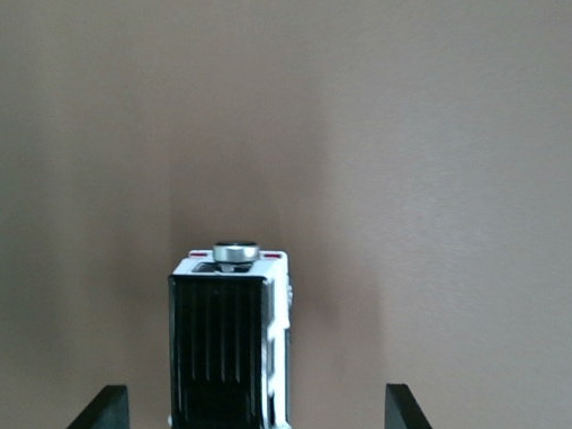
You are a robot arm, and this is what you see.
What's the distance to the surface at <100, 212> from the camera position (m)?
0.236
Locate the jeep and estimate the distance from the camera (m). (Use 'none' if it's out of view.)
<220, 347>, 0.176 metres
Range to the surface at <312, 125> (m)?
0.221
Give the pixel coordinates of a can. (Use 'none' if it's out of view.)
none
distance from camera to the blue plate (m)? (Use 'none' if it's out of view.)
none
